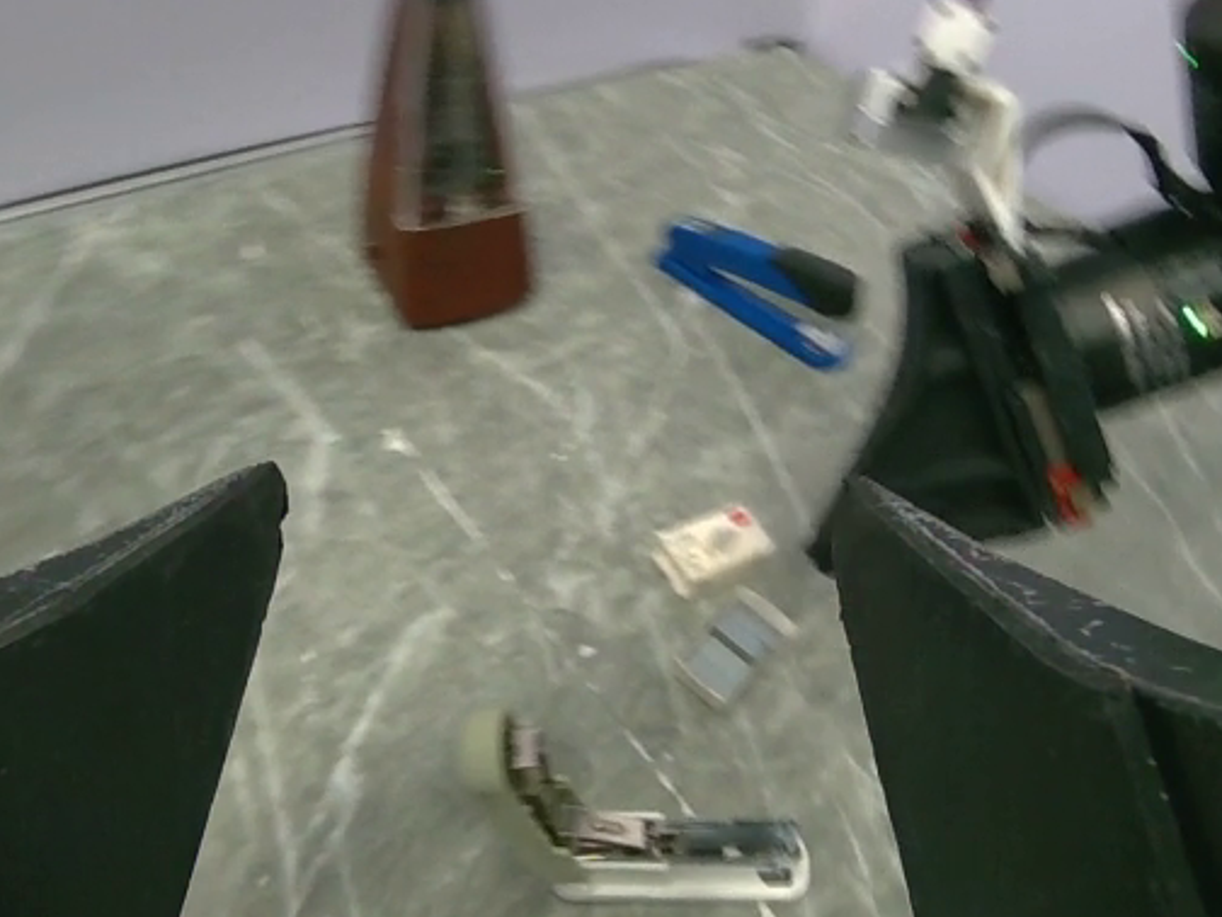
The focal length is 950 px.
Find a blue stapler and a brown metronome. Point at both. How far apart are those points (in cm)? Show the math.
Blue stapler: pixel (718, 260), depth: about 63.5 cm
Brown metronome: pixel (447, 248), depth: about 56.7 cm
Difference in the image plane: about 17.1 cm
Depth difference = 63.5 - 56.7 = 6.8 cm
Distance = sqrt(difference in the image plane^2 + depth difference^2) = sqrt(17.1^2 + 6.8^2) = 18.4 cm
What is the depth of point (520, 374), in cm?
57.9
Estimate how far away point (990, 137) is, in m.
0.294
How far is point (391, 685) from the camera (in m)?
0.426
